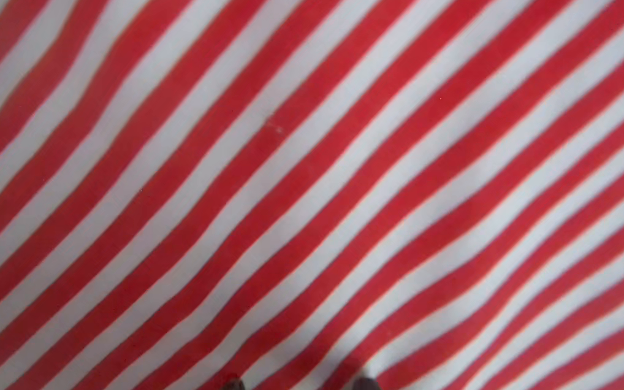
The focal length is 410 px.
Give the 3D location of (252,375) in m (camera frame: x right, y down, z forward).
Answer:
(-0.014, 0.040, 0.098)

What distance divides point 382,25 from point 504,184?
39mm

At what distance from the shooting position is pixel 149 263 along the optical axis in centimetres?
8.8

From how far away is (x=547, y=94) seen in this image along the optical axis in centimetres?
8.0

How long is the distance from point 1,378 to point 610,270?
5.53 inches

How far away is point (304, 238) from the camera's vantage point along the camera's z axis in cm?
8.8

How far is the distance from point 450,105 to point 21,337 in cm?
10.5

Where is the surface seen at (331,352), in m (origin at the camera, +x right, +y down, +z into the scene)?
(0.004, 0.034, 0.097)

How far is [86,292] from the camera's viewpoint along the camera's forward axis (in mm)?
90

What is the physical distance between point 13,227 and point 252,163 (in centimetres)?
5.3

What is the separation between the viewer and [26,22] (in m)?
0.072

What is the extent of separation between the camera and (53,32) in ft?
0.239

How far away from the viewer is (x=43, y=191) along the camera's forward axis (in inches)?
3.23

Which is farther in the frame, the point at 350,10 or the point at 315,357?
the point at 315,357

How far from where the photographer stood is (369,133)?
82 mm

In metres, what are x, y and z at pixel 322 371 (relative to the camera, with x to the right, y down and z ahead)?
(0.002, 0.039, 0.098)

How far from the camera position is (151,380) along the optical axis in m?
0.097

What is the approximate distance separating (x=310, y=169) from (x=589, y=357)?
0.253 feet
